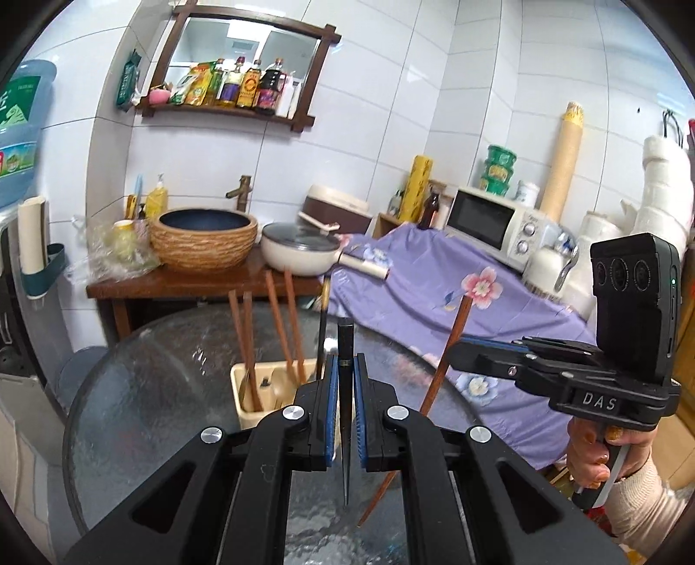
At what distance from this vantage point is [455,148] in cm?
117.3

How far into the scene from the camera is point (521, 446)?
2.015ft

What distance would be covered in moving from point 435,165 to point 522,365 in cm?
145.4

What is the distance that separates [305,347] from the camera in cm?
58.6

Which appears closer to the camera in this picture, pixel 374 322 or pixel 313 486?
pixel 313 486

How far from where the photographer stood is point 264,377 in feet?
0.960

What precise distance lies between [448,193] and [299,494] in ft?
4.303

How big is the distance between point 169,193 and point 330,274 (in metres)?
0.775

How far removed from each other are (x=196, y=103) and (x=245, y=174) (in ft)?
1.304

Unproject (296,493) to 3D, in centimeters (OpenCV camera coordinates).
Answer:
(-6.8, 27.1, 28.1)

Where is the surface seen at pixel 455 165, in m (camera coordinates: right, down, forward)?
(0.559, -0.660, 1.192)

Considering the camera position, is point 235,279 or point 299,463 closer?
point 299,463

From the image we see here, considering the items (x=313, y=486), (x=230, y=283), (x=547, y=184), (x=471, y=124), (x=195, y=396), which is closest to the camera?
(x=313, y=486)

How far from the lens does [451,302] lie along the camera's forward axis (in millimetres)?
947

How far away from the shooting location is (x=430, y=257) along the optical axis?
43.12 inches

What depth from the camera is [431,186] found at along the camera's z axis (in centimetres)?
123.7

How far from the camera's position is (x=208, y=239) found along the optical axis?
67.9cm
